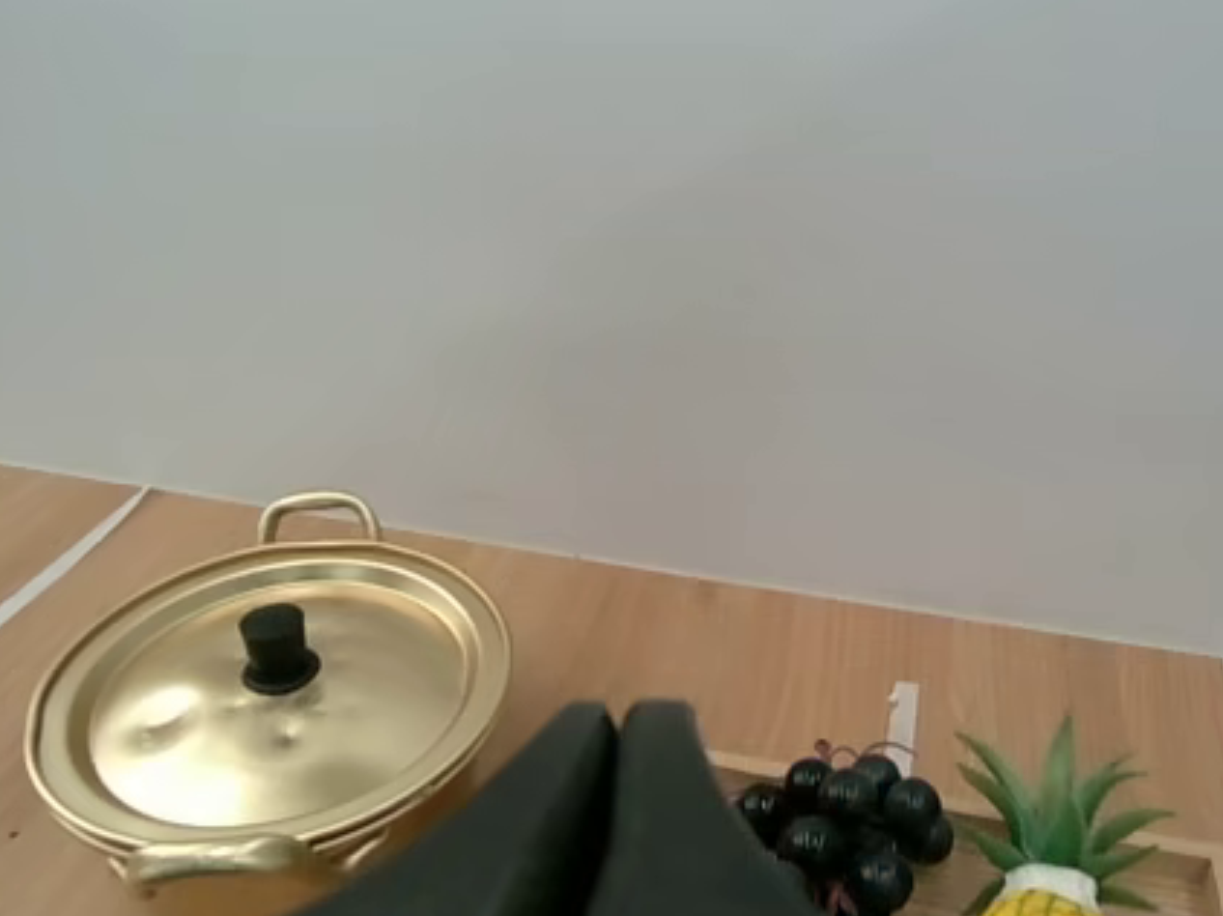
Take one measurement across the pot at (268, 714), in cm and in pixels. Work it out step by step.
Physical size ≈ 16.7 cm
Edge pixels: (93, 845), (457, 572)
Apparent size = √((457 - 93)² + (845 - 572)²) = 455 px
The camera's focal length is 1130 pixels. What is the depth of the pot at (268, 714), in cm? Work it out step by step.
Depth = focal length · physical size / apparent size = 1130 · 16.7 / 455 = 41.5 cm
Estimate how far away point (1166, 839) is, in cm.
44.2
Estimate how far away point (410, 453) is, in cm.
61.4
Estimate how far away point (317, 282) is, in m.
0.570
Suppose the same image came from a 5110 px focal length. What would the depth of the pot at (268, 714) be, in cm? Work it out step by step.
Depth = focal length · physical size / apparent size = 5110 · 16.7 / 455 = 187.6 cm
